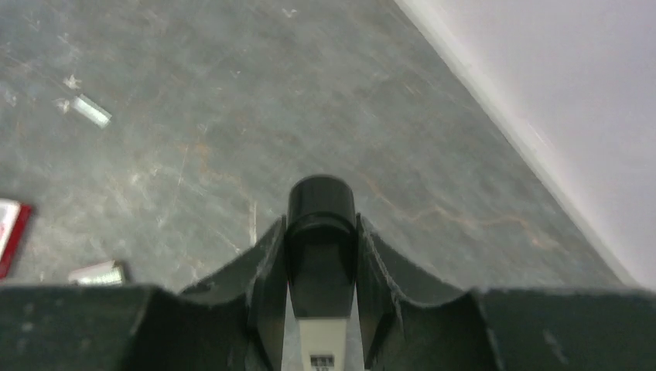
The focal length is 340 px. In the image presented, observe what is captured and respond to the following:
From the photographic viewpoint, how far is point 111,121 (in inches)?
12.67

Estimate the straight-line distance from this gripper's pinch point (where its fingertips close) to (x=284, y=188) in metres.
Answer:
0.205

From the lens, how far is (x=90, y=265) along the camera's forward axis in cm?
30.4

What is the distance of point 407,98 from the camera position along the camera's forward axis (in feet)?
1.284

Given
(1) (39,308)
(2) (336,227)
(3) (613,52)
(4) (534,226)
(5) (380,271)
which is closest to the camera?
(1) (39,308)

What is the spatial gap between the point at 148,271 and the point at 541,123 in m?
0.464

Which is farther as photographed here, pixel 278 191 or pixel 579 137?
pixel 579 137

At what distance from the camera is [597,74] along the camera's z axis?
1.050 ft

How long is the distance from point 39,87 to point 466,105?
0.452 m

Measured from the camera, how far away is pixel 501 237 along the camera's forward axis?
1.301 feet

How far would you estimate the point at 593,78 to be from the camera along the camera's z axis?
12.80 inches

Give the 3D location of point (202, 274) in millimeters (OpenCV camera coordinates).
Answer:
(-120, 85, 323)

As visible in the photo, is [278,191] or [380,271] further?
[278,191]

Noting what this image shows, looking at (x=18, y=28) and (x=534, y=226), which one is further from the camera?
(x=534, y=226)

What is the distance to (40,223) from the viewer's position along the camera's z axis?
0.300 m

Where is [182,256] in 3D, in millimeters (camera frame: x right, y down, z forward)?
(-138, 68, 321)

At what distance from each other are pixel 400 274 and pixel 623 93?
14.40 inches

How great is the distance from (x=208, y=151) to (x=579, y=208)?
1.488 ft

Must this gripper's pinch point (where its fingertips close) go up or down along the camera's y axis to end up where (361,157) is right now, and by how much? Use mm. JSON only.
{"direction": "up", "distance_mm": 49}

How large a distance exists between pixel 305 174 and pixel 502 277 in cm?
26.1

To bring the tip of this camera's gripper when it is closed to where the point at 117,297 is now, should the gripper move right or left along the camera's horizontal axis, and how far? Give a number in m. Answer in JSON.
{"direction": "left", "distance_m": 0.019}

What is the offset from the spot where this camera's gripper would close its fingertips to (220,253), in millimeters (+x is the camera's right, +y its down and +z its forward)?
(-103, 49, 179)

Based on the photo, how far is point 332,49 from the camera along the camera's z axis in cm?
37.9

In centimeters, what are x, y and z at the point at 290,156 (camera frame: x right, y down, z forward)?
(-3.8, -3.2, 35.4)

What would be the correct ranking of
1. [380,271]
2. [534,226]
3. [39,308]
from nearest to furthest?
[39,308]
[380,271]
[534,226]

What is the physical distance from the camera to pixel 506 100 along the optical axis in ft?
1.356

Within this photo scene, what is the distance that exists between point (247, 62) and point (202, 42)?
5.1cm
